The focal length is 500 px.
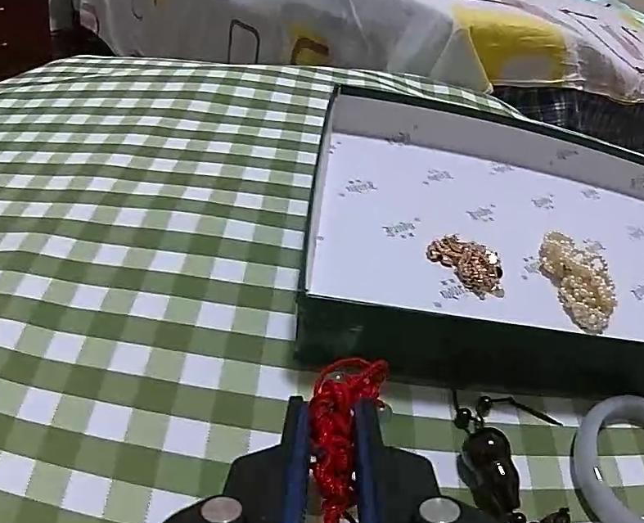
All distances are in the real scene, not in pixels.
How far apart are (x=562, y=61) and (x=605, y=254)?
428mm

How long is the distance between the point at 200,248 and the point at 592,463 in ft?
0.627

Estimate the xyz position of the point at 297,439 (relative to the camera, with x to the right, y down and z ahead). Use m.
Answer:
(-0.005, 0.037, 0.100)

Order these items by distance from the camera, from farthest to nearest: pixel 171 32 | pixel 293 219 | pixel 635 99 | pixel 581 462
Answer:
pixel 171 32
pixel 635 99
pixel 293 219
pixel 581 462

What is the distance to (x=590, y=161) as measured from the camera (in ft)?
1.106

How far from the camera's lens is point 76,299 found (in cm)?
19.6

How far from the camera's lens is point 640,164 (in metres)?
0.333

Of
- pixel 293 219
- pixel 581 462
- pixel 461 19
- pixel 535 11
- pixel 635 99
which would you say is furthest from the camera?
pixel 635 99

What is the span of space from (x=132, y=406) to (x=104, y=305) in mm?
53

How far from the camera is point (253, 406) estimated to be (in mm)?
171

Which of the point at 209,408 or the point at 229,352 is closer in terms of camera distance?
the point at 209,408

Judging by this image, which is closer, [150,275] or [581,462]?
[581,462]

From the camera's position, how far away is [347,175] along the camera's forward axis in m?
0.297

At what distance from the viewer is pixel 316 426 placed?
11.8cm

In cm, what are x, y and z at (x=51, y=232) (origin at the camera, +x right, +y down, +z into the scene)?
(-13.5, -1.6, 22.7)

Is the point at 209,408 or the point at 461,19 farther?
the point at 461,19

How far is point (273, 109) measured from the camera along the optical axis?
0.362m

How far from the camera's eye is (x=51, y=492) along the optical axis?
5.20 inches

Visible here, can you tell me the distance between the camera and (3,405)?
0.152m

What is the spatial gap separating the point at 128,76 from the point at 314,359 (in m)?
0.318

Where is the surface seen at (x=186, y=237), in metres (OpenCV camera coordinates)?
(-0.065, -0.012, 0.237)

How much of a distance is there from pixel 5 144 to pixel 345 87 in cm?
24.0

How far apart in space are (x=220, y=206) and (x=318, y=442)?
0.169 meters
